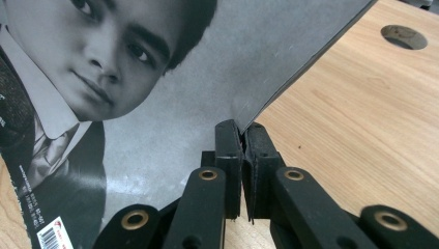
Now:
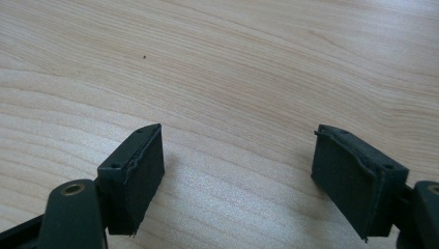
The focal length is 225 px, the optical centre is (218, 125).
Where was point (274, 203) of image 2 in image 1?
out of view
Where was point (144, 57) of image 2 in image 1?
[299, 147]
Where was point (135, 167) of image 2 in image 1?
on the gripper
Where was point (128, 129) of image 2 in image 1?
hidden
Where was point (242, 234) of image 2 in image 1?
out of view
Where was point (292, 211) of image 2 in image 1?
out of view
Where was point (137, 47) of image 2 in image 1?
[292, 133]
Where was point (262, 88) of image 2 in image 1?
hidden
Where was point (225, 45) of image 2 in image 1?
[365, 157]
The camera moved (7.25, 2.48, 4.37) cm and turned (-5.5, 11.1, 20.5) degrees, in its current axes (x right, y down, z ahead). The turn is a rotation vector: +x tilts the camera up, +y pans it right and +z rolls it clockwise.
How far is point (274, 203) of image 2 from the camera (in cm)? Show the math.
Match in image 1: out of view, so can't triangulate
Estimated depth ~ 9.9 cm
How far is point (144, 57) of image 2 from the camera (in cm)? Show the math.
Match in image 1: (299, 147)
Lens distortion: small
Corrected for the turn = (299, 147) rotated by (5.5, -11.1, -20.5) degrees = (252, 104)
Disparity in x = 252 - 144 = 108 px
Pixels from centre = 252 - 218 = 34 px
Depth = (focal length * move right - pixels from centre * move ahead) / disparity = (225 * 7.25 - 34 * 4.37) / 108 = (1631.25 - 148.58) / 108 = 1482.67 / 108 = 13.7 cm
